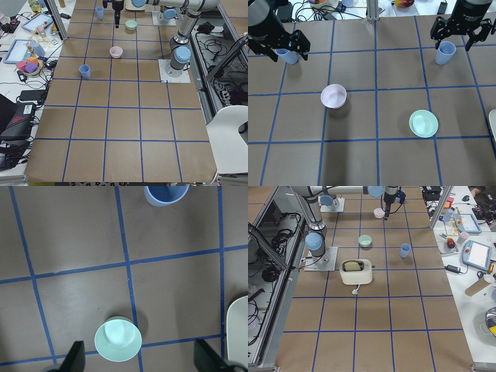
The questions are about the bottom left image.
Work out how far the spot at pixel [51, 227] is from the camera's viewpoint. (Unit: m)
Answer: The camera sees the spot at pixel [51, 227] at a depth of 0.431m.
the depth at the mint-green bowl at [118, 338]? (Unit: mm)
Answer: The mint-green bowl at [118, 338] is at a depth of 498mm.
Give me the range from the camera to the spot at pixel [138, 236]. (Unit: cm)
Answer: The spot at pixel [138, 236] lies at roughly 43.7cm from the camera.
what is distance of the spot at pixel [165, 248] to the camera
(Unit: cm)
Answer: The distance from the camera to the spot at pixel [165, 248] is 44.4cm.
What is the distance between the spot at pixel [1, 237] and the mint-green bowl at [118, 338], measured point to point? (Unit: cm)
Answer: From the spot at pixel [1, 237] to the mint-green bowl at [118, 338] it is 39.3cm.
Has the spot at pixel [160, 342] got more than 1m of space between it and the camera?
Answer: No.
